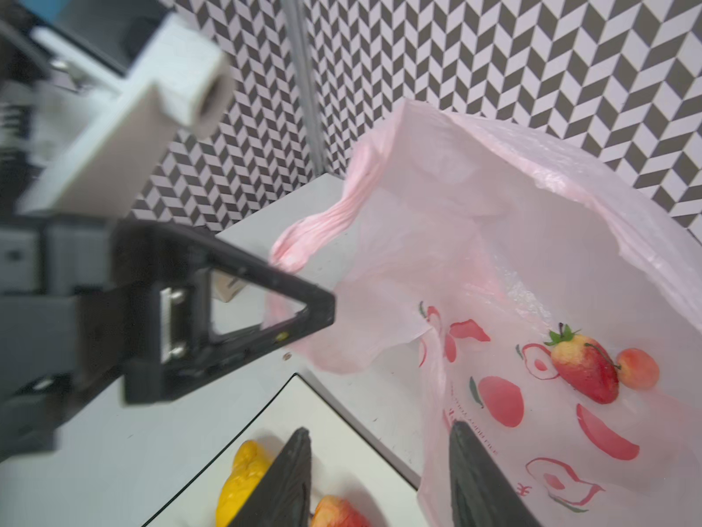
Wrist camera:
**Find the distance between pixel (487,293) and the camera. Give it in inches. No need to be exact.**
around 16 inches

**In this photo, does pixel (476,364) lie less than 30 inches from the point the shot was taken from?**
yes

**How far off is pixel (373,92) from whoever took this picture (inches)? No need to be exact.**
around 21 inches

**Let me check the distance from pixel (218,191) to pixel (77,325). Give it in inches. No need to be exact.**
around 25 inches

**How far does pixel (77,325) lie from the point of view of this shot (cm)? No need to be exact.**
around 8 centimetres

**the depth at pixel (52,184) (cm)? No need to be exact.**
around 9 centimetres

